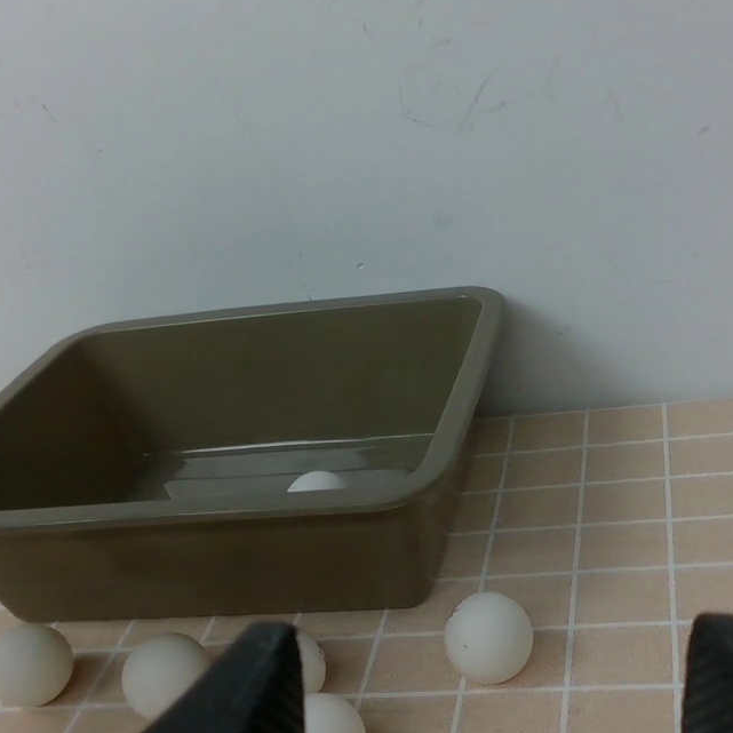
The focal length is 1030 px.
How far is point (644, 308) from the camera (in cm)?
62.7
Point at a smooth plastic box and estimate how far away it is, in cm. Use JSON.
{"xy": [192, 518], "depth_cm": 47.3}
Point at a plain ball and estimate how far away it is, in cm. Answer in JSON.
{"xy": [30, 655], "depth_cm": 50.5}
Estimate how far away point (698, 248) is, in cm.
60.0
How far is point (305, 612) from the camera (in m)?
0.54
